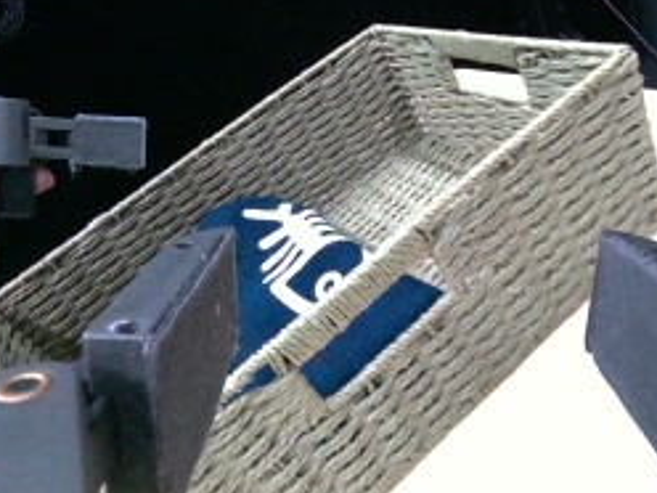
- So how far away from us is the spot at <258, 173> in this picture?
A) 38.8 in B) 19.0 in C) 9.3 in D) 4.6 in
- B) 19.0 in
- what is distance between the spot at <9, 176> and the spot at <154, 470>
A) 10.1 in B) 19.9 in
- A) 10.1 in
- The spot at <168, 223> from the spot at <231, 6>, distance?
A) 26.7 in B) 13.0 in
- A) 26.7 in
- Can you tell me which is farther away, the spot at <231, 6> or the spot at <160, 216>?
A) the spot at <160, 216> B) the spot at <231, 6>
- B) the spot at <231, 6>
